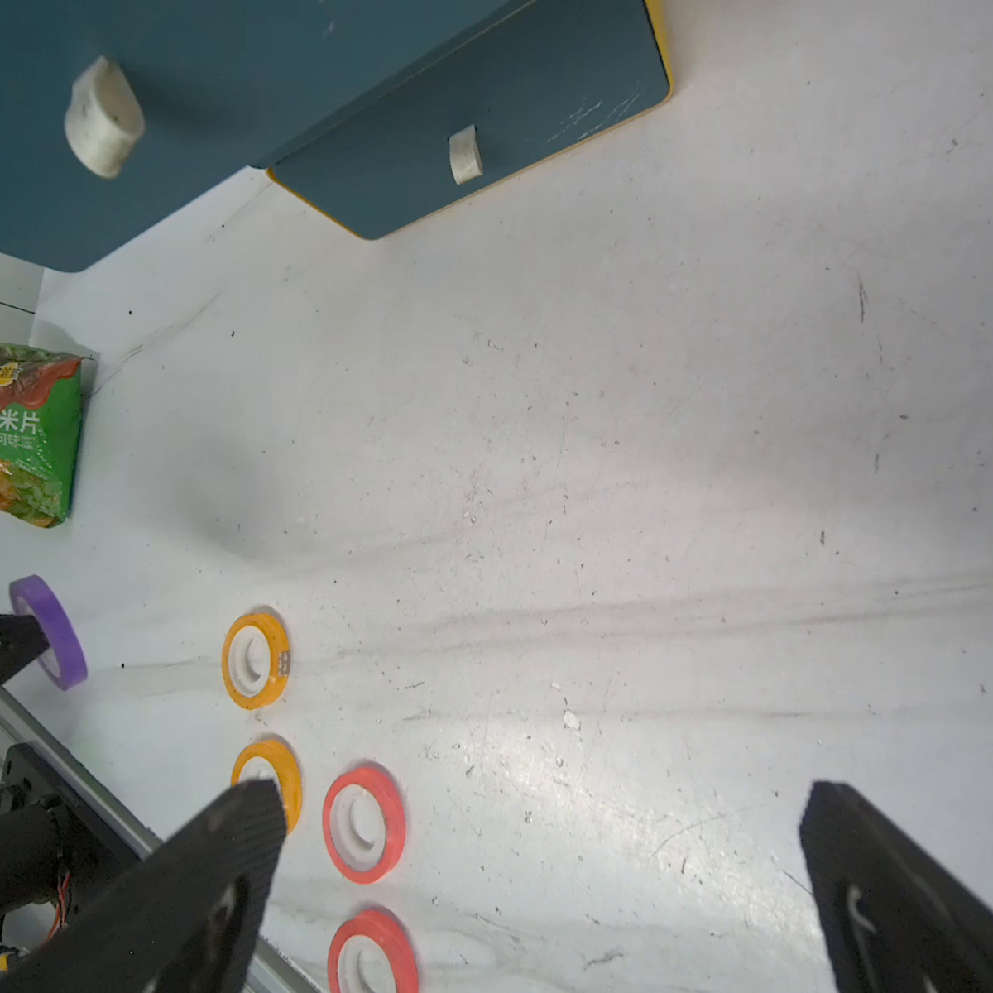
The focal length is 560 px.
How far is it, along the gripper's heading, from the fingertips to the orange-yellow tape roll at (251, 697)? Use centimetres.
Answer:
19.5cm
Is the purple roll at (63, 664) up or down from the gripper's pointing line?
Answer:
Down
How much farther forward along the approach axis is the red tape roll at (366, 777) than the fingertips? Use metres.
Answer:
0.143m
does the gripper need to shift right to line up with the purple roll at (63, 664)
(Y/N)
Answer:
N
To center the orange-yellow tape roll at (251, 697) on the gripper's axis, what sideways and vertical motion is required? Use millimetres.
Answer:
Left 185mm, down 172mm
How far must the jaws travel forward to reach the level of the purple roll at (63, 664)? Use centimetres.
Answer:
11.8cm
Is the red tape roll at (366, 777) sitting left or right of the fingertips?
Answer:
Left
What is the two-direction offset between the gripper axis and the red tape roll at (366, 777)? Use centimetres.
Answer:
Left 9.8cm, down 17.3cm
